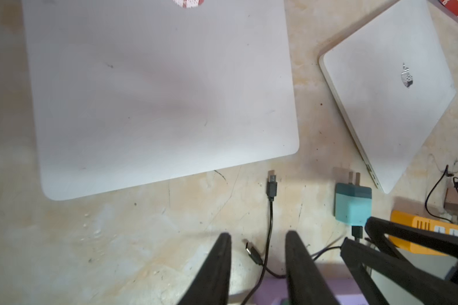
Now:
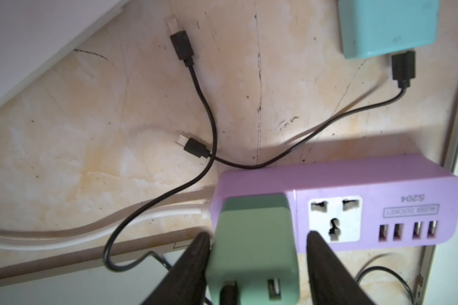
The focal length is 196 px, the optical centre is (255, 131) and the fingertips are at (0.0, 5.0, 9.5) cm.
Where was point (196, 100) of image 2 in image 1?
[264, 221]
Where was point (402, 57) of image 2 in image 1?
[358, 228]
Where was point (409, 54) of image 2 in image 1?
[360, 227]
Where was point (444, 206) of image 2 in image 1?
out of view
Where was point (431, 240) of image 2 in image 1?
out of view
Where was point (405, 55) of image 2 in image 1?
[359, 227]
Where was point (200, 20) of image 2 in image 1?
[282, 178]
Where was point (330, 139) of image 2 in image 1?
[321, 263]
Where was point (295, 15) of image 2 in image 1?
[319, 191]
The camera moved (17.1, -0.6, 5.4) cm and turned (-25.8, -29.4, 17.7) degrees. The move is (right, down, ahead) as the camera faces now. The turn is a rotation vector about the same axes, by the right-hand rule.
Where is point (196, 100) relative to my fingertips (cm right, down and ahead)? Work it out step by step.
In image 1: (264, 221)
Lens distortion: small
With the camera's turn undone = (264, 221) rotated by (25.8, 29.4, -17.7) degrees = (389, 110)
Shift in x = 389 - 196 = 193 px
Pixels from centre = 389 - 255 = 134 px
Depth = (focal length * move right - pixels from centre * move ahead) / shift = (196 * 17.1 - 134 * 5.4) / 193 = (3351.6 - 723.6) / 193 = 2628 / 193 = 13.6 cm
Right of the camera ~ -4.1 cm
Down from the camera ~ -2.0 cm
Offset = (right, down, depth) - fingertips = (-4.1, -2.0, 13.6) - (0.0, 5.0, 9.5) = (-4.1, -7.0, 4.1) cm
Would closing now pinch that exact spot? no
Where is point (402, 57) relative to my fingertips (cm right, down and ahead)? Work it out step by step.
In image 1: (358, 228)
Lens distortion: small
With the camera's turn undone = (358, 228) rotated by (25.8, 29.4, -17.7) degrees = (559, 87)
Shift in x = 559 - 402 = 157 px
Pixels from centre = 559 - 255 = 304 px
Depth = (focal length * move right - pixels from centre * move ahead) / shift = (196 * 17.1 - 304 * 5.4) / 157 = (3351.6 - 1641.6) / 157 = 1710 / 157 = 10.9 cm
Right of the camera ~ 8.2 cm
Down from the camera ~ -3.9 cm
Offset = (right, down, depth) - fingertips = (8.2, -3.9, 10.9) - (0.0, 5.0, 9.5) = (8.2, -8.9, 1.4) cm
Would closing now pinch that exact spot? no
